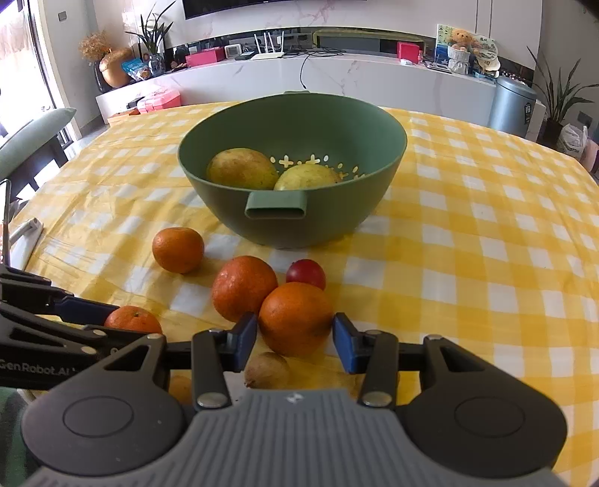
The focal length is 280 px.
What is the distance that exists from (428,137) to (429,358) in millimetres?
398

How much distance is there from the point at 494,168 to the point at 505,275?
20.5 centimetres

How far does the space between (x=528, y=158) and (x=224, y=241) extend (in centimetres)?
50.1

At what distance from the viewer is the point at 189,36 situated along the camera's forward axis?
59.64 inches

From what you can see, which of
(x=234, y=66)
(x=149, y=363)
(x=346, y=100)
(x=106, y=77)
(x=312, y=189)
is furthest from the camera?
(x=106, y=77)

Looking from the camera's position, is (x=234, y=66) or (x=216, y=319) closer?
(x=216, y=319)

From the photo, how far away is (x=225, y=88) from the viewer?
1573mm

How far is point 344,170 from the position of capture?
30.3 cm

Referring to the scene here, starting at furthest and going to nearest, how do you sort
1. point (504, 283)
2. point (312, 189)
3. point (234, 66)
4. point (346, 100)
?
point (234, 66) > point (346, 100) > point (504, 283) > point (312, 189)

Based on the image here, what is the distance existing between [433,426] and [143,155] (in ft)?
1.60

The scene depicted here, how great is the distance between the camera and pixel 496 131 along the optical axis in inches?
15.79

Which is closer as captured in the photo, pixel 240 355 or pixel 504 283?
pixel 240 355

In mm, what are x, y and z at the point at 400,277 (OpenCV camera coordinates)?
(82, 19, 209)

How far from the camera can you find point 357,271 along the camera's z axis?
0.22 meters

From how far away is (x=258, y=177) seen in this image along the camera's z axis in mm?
233

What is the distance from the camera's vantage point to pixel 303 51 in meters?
1.46

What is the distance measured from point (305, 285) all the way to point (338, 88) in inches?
64.17

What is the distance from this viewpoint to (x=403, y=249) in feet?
0.74

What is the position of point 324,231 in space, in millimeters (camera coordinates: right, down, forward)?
(21, -15, 201)

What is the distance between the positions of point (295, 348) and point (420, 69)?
5.445ft

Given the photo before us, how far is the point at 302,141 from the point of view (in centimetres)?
31.3

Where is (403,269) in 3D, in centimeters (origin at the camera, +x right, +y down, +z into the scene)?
(8.7, 1.4, 21.3)
